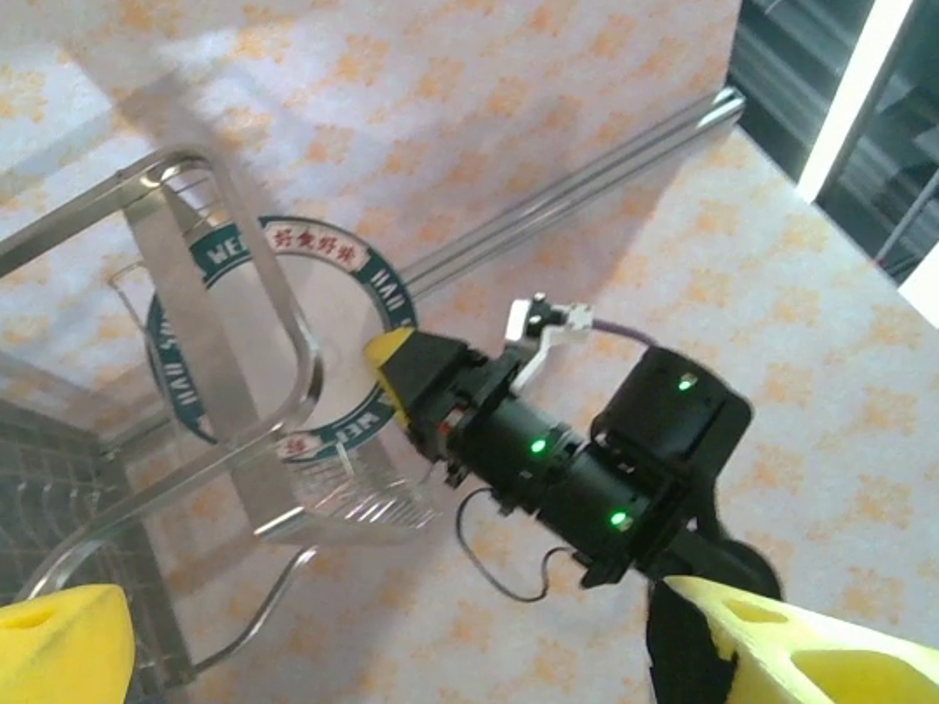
Input: how much left or right till im lined up with the plate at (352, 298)
[cm] Roughly is fine.
Output: left: 3 cm
Input: Would the plate remain out ahead of the end effector after it moves 90 cm forward?
Output: no
